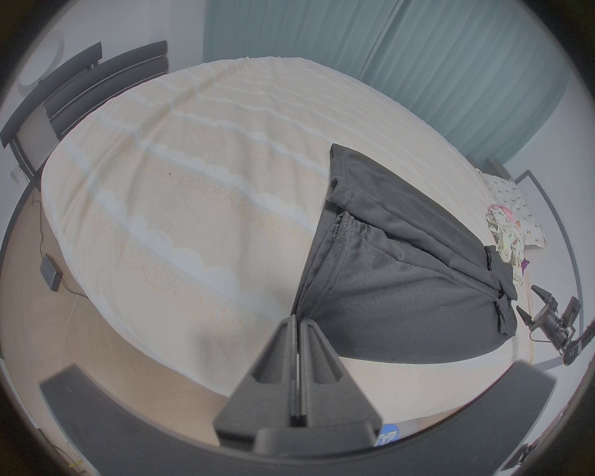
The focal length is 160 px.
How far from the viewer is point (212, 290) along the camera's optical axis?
0.094 m

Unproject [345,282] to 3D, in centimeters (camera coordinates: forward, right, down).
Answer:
(11.5, 3.6, 3.3)

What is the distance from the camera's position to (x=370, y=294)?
117 millimetres

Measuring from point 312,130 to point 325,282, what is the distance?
22.0cm

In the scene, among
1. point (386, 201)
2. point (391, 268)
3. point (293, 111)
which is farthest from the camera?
point (293, 111)

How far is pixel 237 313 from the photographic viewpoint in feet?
0.305

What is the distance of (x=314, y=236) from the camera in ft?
0.434

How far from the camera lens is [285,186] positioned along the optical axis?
0.492ft

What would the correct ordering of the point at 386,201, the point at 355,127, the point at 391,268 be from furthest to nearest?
the point at 355,127 > the point at 386,201 > the point at 391,268

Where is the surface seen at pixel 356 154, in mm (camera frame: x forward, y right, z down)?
(191, 78, -111)

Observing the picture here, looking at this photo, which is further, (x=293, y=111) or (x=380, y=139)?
(x=380, y=139)

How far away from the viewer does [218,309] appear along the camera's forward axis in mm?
91

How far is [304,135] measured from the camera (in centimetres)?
20.1

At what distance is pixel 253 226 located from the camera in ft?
0.402

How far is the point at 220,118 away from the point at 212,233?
0.180 meters

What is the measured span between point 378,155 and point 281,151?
178 millimetres

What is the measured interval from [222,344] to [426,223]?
0.260 meters

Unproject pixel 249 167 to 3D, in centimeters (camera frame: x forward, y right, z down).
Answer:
(14.7, -4.7, -6.9)

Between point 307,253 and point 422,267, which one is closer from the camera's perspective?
point 307,253

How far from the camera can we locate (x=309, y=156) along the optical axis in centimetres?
18.2

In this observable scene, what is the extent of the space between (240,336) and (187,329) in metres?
0.034

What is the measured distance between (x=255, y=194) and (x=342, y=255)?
3.53 inches

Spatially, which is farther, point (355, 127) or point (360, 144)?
point (355, 127)
